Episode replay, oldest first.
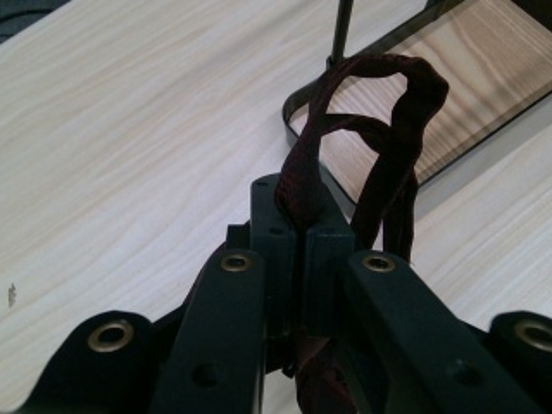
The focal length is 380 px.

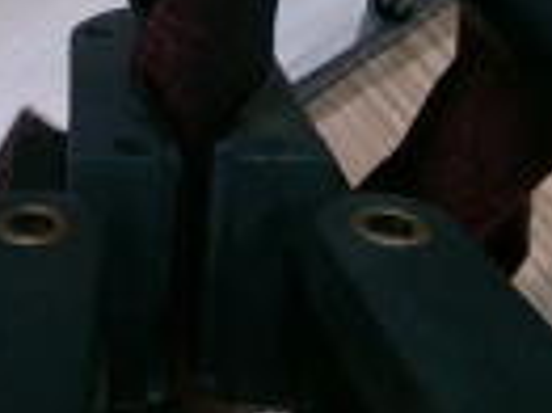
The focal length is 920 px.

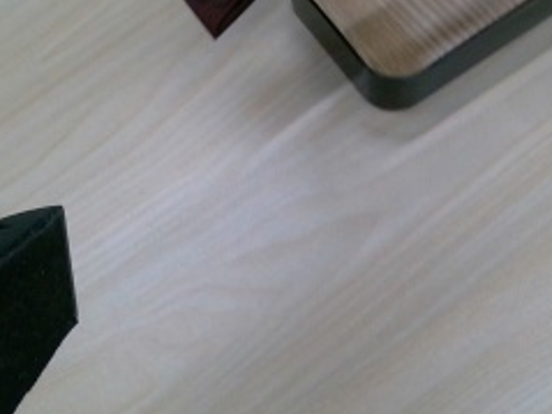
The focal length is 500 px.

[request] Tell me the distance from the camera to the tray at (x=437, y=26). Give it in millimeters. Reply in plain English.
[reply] It's 243 mm away.
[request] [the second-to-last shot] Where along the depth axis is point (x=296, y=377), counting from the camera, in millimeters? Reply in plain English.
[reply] About 88 mm.
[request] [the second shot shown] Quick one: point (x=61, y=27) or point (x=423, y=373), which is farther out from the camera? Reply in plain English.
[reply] Point (x=61, y=27) is further away.
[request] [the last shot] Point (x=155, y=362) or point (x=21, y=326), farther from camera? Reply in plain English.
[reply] Point (x=155, y=362) sits farther back.
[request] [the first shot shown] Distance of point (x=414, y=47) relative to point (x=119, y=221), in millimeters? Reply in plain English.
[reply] Close to 249 mm.
